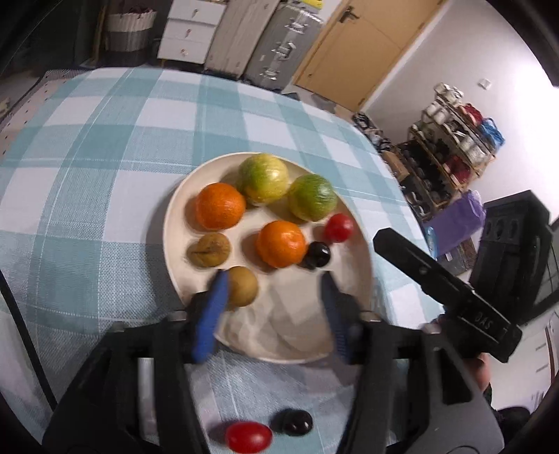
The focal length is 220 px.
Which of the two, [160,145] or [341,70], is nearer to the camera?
[160,145]

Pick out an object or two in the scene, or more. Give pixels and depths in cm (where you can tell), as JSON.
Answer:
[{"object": "cream plate", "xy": [300, 335], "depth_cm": 17.6}, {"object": "dark cherry", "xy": [294, 422]}, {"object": "red cherry tomato", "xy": [248, 437]}, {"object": "brown wrinkled fruit", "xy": [210, 249], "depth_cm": 16.5}, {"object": "brown round fruit", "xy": [242, 286], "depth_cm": 14.9}]

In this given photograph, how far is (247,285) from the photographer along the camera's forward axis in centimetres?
15.1

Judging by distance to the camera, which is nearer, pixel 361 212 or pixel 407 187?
pixel 361 212

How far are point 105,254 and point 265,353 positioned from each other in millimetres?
156

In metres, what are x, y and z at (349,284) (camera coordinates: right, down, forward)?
(0.087, 0.075, 0.230)

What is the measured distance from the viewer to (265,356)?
136mm

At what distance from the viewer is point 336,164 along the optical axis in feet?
1.266

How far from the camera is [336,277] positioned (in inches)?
9.19

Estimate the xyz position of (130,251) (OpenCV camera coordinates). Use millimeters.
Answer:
(-125, 29, 155)

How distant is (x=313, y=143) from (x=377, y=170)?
19.5 centimetres

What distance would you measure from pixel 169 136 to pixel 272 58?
145.2 centimetres

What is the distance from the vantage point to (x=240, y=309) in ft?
0.557

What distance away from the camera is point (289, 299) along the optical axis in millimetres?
196

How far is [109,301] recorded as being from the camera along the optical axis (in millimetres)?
126

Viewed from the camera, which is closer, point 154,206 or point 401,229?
point 154,206

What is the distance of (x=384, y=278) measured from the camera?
277 mm

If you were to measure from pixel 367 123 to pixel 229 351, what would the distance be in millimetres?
2654
